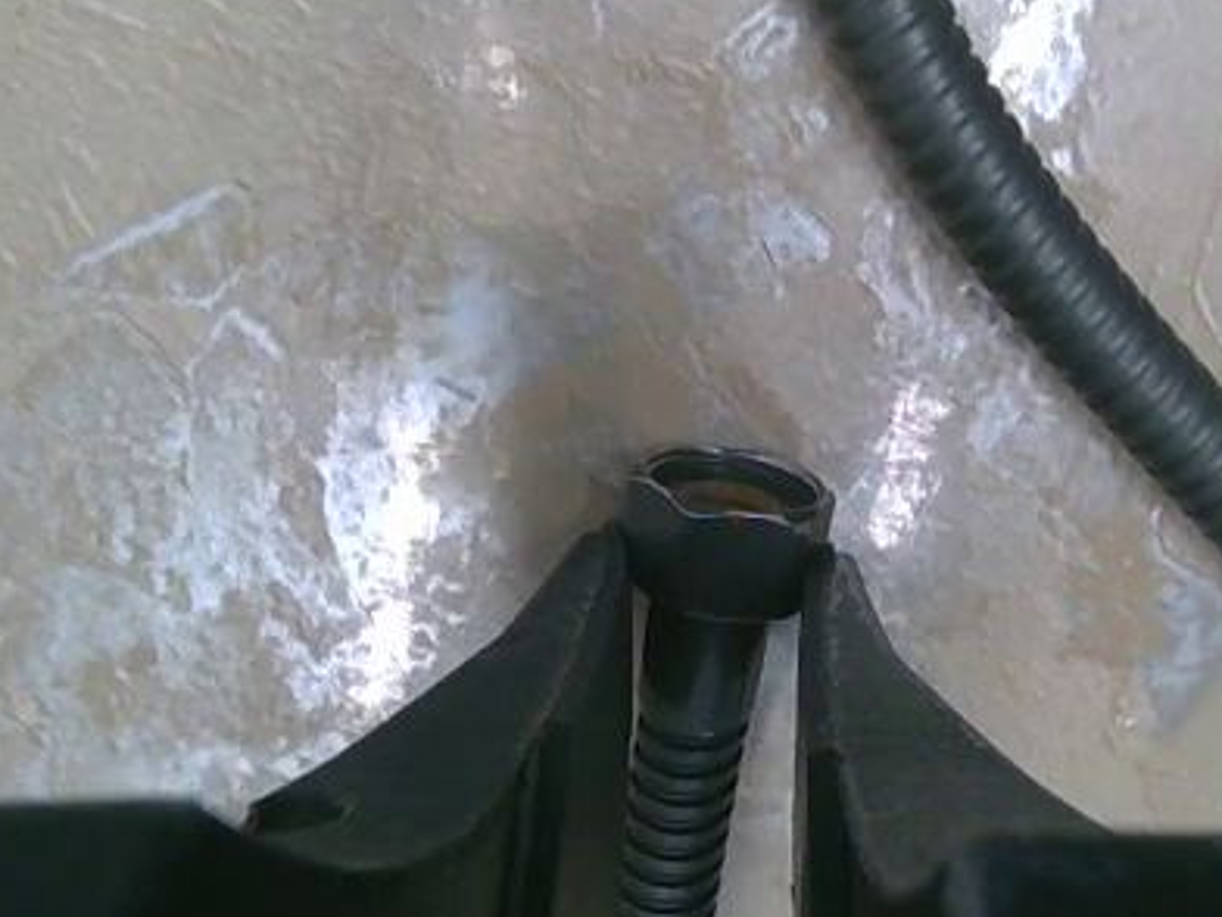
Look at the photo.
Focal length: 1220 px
Q1. What's the as-the-crow-flies distance from the nut at pixel (724, 525) to the ribbed hose at pixel (989, 188)?
A: 6 mm
B: 11 mm
C: 47 mm
D: 23 mm
A1. C

Q2. Quick check: width of the nut?
A: 105 mm
B: 229 mm
C: 48 mm
D: 22 mm
A2. D

Q3. Please report the distance between the lens and the nut.
A: 241 mm
B: 130 mm
A3. B

